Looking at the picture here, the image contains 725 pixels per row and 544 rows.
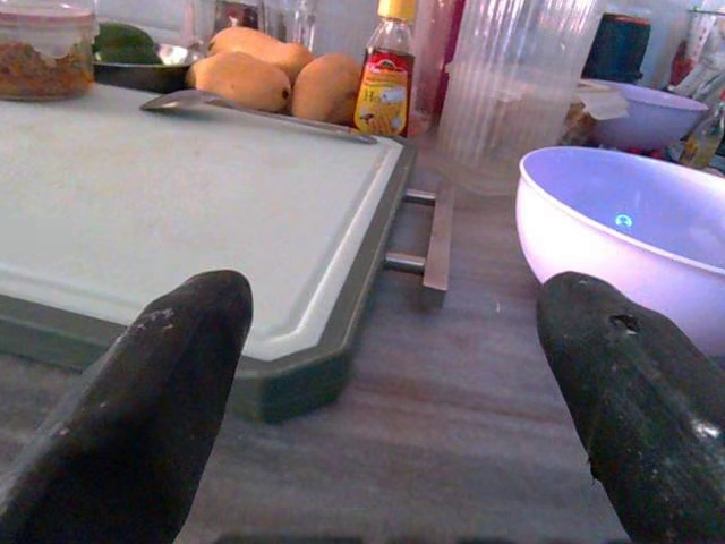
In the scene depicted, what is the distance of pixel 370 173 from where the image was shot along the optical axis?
29.9 centimetres

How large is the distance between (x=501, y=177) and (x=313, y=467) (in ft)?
0.893

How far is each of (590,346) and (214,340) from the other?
0.205 feet

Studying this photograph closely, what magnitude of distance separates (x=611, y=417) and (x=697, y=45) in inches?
26.40

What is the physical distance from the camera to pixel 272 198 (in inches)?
9.69

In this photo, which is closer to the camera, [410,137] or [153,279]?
[153,279]

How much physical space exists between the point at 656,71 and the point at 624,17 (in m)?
0.085

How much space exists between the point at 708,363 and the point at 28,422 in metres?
0.168

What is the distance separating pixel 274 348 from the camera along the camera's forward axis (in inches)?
5.84

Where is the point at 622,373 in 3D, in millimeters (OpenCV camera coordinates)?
(38, 15, 67)

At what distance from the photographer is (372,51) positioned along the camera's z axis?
0.384 m

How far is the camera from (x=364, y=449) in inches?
5.63

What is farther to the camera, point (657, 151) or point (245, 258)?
point (657, 151)

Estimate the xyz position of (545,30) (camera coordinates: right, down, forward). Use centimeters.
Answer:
(11.6, -15.6, 29.5)

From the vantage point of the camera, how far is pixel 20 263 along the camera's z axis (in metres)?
0.170

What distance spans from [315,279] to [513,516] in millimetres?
107

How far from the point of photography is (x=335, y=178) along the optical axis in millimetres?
282

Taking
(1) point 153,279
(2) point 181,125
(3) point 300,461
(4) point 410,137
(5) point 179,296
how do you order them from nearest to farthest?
1. (5) point 179,296
2. (3) point 300,461
3. (1) point 153,279
4. (2) point 181,125
5. (4) point 410,137

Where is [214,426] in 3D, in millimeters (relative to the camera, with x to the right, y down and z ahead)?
(-25, 26, 78)

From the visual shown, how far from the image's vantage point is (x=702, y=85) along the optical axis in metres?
0.557

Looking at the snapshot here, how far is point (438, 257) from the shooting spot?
220 millimetres

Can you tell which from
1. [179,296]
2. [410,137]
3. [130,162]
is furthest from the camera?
[410,137]

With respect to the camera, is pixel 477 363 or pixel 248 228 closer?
pixel 477 363
